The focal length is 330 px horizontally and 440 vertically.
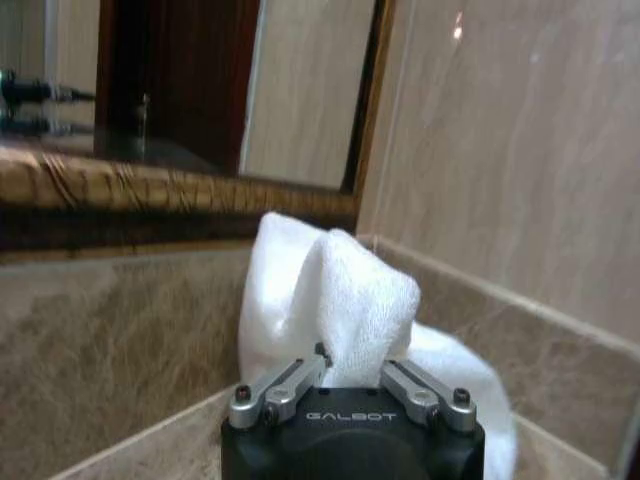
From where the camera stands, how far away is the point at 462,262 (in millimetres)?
510

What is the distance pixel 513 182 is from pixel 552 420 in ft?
0.82

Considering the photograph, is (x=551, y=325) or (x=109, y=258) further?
(x=551, y=325)

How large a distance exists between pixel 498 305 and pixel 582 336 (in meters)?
0.10

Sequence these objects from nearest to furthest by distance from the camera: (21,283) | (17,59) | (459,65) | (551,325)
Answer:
(21,283) < (551,325) < (459,65) < (17,59)

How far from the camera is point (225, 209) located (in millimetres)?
285

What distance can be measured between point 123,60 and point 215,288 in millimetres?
1113

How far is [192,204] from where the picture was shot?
260 mm

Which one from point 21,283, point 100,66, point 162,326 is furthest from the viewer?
point 100,66

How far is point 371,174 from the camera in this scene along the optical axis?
56.0 cm

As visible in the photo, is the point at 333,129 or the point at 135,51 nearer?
the point at 333,129

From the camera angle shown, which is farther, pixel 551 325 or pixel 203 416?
pixel 551 325

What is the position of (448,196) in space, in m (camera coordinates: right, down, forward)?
(0.199, -0.057, 0.522)

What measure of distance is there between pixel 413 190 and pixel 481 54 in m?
0.18

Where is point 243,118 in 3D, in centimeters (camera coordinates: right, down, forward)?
(-19.2, -22.5, 77.7)

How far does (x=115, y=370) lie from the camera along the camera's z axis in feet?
0.83

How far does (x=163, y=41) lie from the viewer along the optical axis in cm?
106.7

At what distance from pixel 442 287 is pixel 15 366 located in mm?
491

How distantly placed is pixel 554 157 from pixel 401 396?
1.445ft

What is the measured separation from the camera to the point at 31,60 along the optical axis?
4.649 ft

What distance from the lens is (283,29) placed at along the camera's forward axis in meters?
0.71

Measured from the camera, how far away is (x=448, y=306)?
0.51 meters

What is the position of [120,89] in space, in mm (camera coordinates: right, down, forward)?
(-705, -401, 1122)
